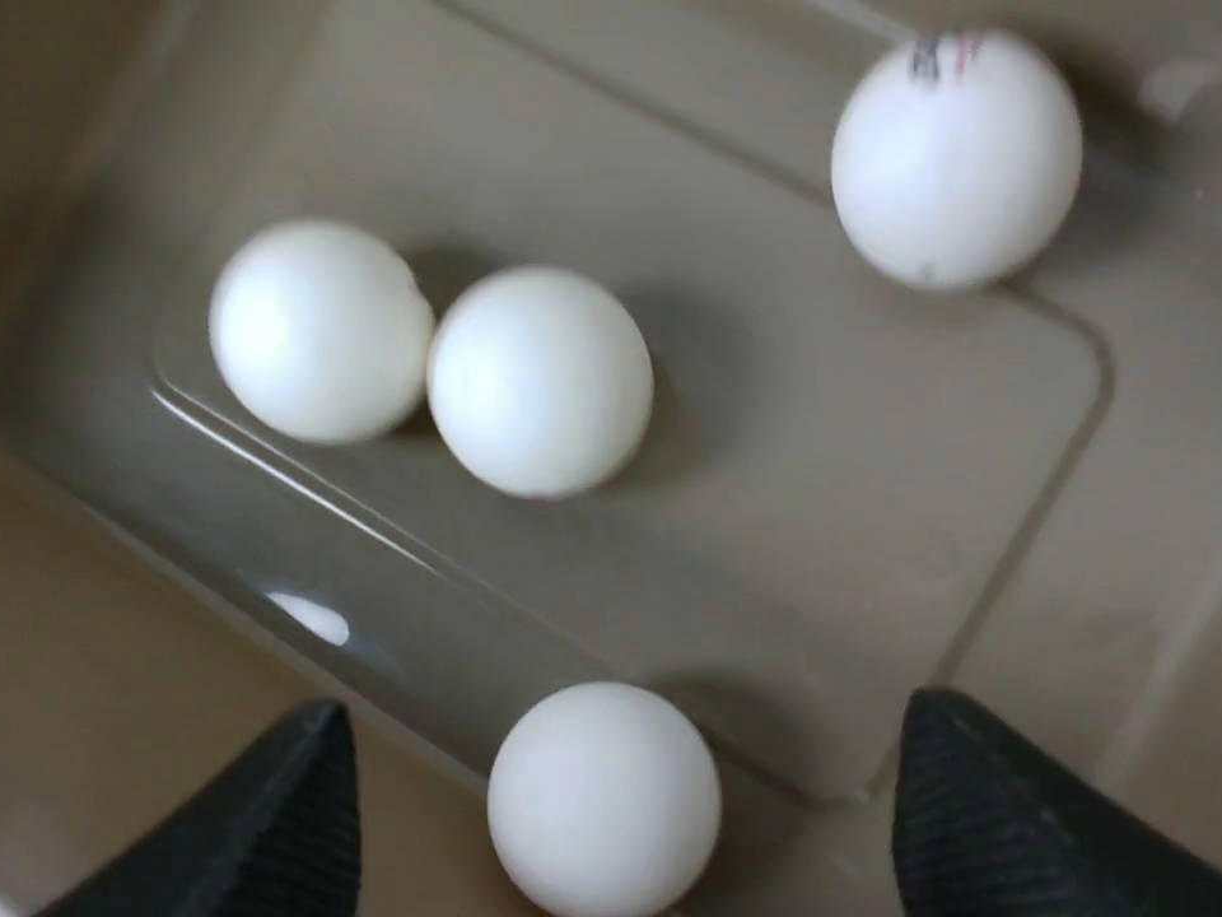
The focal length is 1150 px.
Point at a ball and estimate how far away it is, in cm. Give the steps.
Location: (606, 794)
Endpoints: (488, 799), (719, 799)
Size in pixels = 719 − 488 = 231 px
Real size ≈ 3.8 cm
Distance = focal length × real size ÷ size in pixels = 1150 × 3.8 ÷ 231 = 18.9 cm
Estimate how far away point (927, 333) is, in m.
0.212
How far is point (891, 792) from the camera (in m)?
0.208
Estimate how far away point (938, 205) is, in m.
0.185
